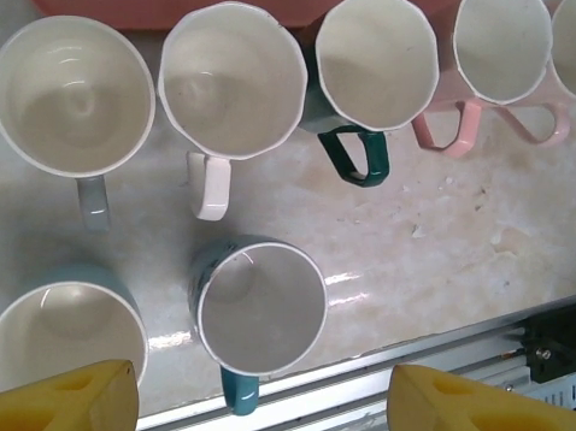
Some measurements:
<question>Is the distance from the camera to the surface at (428, 193) greater than the distance to the surface at (504, 34)?</question>
<answer>yes</answer>
<question>For the log: distance between the teal mug at (262, 307) and the surface at (575, 384)? (in centimetres) Roughly is fine. Just the number.</question>
<answer>40</answer>
<question>Compared with the surface at (575, 384), is the teal mug at (262, 307) closer to the camera?</question>
<answer>yes</answer>
<question>Would you say the surface at (329, 326) lies more than 80 centimeters from where the camera is?</question>
<answer>no</answer>
